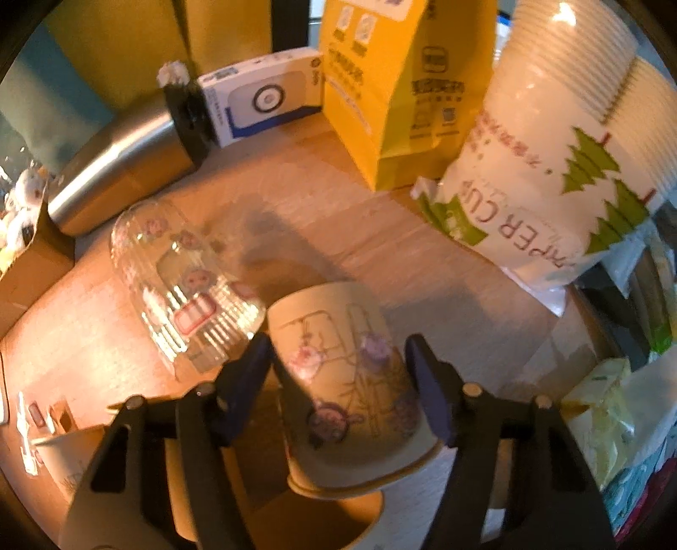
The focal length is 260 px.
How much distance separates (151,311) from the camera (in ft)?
0.33

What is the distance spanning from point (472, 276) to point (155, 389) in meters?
0.25

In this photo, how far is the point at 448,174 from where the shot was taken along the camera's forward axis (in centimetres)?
18.1

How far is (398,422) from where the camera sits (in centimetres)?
8.6

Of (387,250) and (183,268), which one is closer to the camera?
(183,268)

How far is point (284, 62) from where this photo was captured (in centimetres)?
17.4

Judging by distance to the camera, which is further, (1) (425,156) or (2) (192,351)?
(1) (425,156)

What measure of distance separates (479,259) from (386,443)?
16.3cm

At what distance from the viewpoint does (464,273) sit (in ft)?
0.60

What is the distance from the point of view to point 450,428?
0.207 feet

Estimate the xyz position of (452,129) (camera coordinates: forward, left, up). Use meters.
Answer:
(0.159, -0.087, 0.109)

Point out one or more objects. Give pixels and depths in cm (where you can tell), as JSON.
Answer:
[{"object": "printed paper cup", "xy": [345, 380], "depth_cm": 9.2}, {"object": "clear glass", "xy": [182, 287]}, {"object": "yellow bag", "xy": [397, 89], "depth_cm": 12.0}, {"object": "steel flask", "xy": [127, 156]}]

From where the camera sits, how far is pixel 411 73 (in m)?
0.11

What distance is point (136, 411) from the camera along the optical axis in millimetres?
58

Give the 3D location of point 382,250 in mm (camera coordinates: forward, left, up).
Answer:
(185, -33, 18)

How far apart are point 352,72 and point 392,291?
16.2 cm

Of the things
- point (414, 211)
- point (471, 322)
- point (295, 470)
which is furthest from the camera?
point (414, 211)

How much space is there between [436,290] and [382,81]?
0.14 metres
